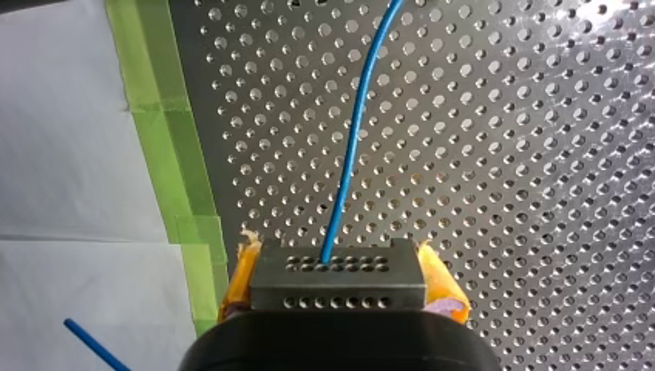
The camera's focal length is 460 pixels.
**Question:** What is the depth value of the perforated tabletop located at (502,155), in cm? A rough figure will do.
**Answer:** Approximately 36 cm.

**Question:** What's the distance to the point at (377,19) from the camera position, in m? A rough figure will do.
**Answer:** I'd say 0.33 m.

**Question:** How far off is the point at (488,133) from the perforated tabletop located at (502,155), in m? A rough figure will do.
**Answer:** That's roughly 0.02 m.

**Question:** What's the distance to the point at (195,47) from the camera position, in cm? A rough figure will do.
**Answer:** Close to 36 cm.

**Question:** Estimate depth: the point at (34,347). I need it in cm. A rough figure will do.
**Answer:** Close to 50 cm.

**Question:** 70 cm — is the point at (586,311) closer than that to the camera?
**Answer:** yes

